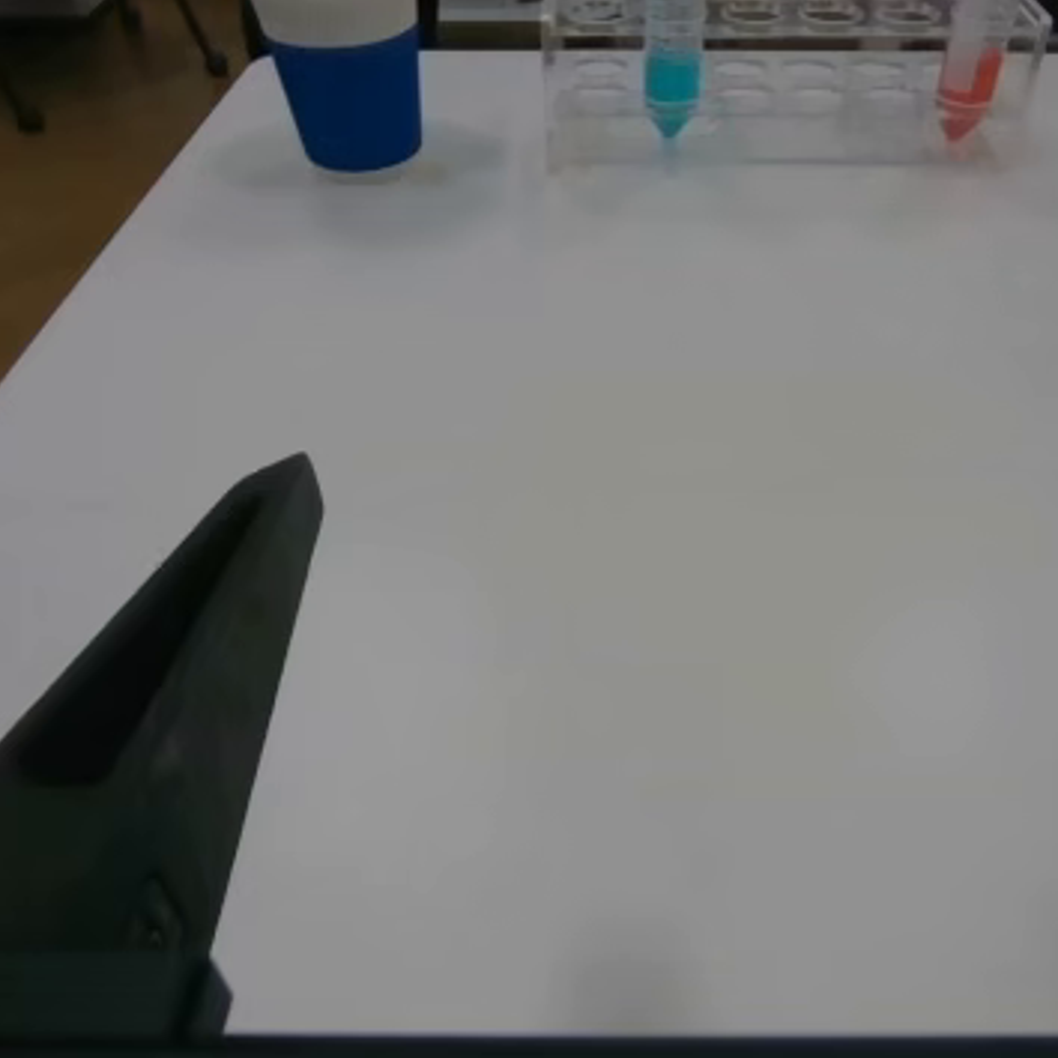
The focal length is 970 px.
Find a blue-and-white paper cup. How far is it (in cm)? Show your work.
Pixel: (345, 37)
Opposite edges: (282, 83), (416, 83)
Apparent size = 416 − 282 = 134 px
Physical size ≈ 6.2 cm
Depth = focal length × physical size / apparent size = 970 × 6.2 / 134 = 44.9 cm
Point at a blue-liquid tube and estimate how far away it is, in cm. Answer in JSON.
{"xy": [676, 103], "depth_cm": 46.7}
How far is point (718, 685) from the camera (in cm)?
27.2
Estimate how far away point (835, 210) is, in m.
0.462
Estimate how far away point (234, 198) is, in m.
0.468
